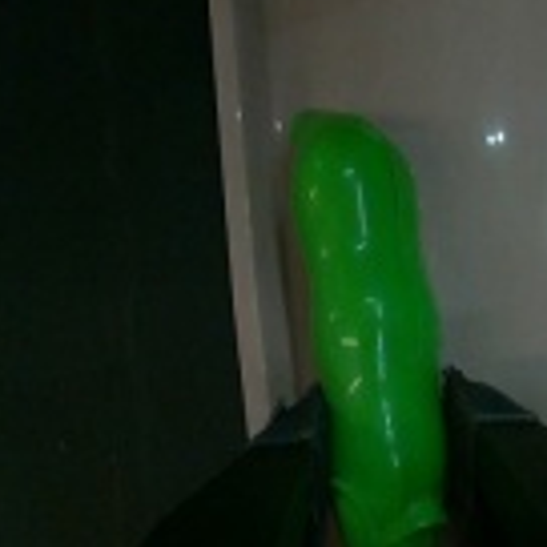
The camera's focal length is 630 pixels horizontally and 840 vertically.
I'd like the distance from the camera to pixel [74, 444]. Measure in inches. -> Roughly 6.7 inches from the viewpoint.
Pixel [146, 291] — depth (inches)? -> 6.8 inches.
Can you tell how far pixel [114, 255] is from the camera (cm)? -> Its depth is about 17.8 centimetres.
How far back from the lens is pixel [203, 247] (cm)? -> Roughly 17.1 centimetres.
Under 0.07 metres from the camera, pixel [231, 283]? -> no
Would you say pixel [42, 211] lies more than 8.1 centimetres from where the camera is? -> yes
